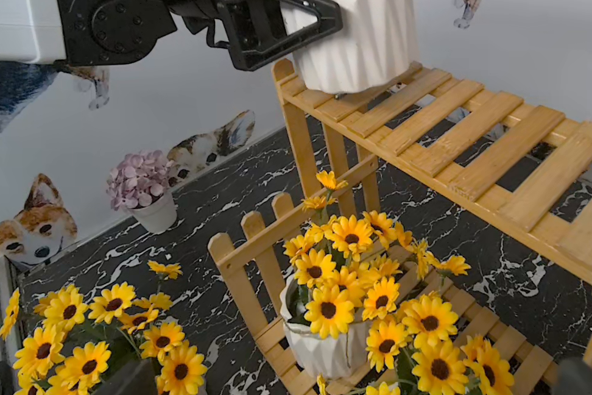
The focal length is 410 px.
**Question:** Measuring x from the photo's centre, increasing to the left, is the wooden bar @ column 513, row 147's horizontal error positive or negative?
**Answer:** negative

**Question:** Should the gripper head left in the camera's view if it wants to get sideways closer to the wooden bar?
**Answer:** no

